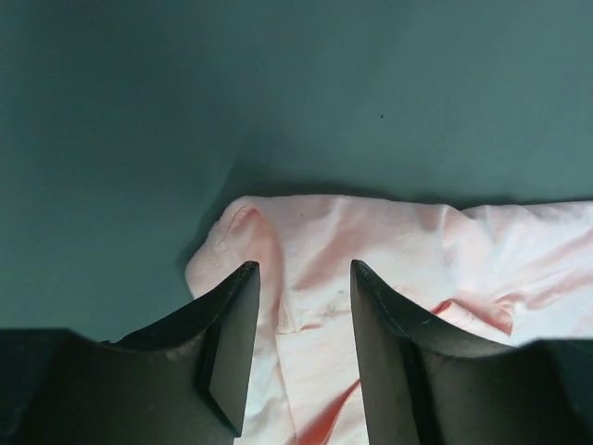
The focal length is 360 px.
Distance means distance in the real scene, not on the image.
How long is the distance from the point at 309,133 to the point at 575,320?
1.278 ft

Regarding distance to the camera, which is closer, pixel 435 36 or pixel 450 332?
pixel 450 332

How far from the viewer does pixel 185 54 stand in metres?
0.141

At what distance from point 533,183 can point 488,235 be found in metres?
0.056

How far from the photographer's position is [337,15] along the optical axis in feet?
0.513

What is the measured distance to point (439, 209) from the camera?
0.716 ft

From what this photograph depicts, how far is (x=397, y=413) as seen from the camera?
0.236 ft

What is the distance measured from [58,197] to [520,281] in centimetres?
33.4

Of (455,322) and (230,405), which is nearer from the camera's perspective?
(230,405)

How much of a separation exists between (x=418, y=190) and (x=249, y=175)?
4.16 inches

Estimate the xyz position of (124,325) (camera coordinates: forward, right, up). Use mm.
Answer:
(185, -91, -53)

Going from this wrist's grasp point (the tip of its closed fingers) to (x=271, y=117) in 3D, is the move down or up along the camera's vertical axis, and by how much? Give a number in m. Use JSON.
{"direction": "up", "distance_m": 0.068}

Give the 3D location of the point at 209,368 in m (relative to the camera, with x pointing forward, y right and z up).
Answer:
(0.075, -0.019, -0.030)

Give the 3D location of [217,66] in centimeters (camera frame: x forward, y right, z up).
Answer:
(14.8, -3.5, 6.4)

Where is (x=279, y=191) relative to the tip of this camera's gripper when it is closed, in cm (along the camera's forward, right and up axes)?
(3.5, -1.2, 3.5)

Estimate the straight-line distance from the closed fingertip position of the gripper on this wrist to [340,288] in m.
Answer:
0.070

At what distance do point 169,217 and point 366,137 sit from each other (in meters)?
0.107

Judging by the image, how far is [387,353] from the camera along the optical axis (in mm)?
80

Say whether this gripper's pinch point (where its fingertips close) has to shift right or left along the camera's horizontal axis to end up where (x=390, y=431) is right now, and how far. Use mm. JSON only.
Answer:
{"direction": "right", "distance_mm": 19}

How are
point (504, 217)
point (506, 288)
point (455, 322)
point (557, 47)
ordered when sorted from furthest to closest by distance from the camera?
1. point (506, 288)
2. point (455, 322)
3. point (504, 217)
4. point (557, 47)

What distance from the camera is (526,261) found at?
0.292 metres

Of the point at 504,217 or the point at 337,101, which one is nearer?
the point at 337,101

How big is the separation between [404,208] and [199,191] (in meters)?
0.118

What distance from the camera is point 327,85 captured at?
16.9cm

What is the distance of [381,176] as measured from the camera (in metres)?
0.204

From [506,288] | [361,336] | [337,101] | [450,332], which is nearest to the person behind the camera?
[450,332]

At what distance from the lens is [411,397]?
62 mm
